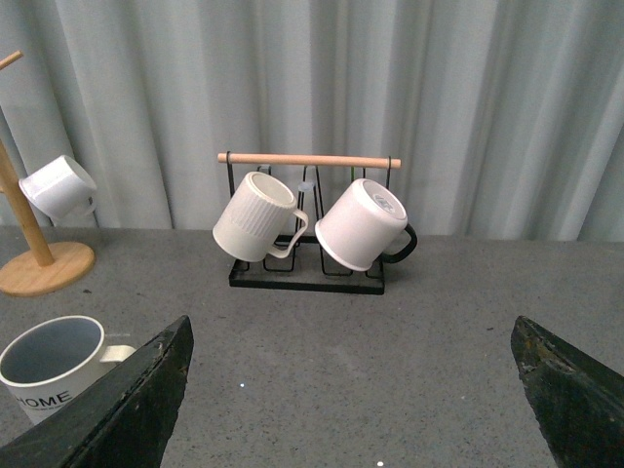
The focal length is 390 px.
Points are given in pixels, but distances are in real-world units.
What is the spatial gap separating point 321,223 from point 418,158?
0.268 metres

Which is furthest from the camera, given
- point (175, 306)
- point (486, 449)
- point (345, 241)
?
point (175, 306)

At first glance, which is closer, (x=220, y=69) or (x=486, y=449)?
(x=486, y=449)

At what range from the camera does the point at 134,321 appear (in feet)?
1.663

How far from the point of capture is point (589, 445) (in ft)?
0.246

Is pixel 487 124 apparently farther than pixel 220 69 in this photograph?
Yes

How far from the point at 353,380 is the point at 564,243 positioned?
1.641 feet

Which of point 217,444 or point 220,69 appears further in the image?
point 220,69

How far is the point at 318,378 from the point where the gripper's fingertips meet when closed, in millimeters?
354

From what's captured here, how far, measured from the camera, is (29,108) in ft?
1.936

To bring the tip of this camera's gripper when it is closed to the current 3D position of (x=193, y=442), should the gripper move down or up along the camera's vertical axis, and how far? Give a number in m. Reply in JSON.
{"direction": "down", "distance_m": 0.170}

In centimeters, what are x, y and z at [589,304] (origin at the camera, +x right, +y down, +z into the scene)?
(38.7, 9.2, 53.8)

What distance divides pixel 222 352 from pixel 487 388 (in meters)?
0.300

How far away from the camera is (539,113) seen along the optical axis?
0.591 meters

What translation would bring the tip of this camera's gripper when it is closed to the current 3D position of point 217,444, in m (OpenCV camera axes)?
(-0.097, 0.171, 0.262)

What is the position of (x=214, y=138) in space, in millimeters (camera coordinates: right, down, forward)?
(-156, -159, 617)

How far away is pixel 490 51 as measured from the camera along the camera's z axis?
54.6 cm

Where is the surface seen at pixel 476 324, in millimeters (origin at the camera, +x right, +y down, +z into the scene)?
(213, 111, 503)

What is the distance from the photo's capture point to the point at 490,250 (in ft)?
2.179

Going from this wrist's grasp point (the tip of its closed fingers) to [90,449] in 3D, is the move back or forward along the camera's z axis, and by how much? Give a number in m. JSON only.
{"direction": "back", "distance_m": 0.040}

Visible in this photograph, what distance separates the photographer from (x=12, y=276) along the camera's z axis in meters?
0.576

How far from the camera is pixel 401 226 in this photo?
475 mm

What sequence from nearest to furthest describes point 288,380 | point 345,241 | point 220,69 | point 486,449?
1. point 486,449
2. point 288,380
3. point 345,241
4. point 220,69

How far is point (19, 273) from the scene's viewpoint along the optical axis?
58.1 centimetres

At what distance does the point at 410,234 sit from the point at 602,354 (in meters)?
0.266

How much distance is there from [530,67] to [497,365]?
44.3 cm

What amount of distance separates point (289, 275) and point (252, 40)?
355mm
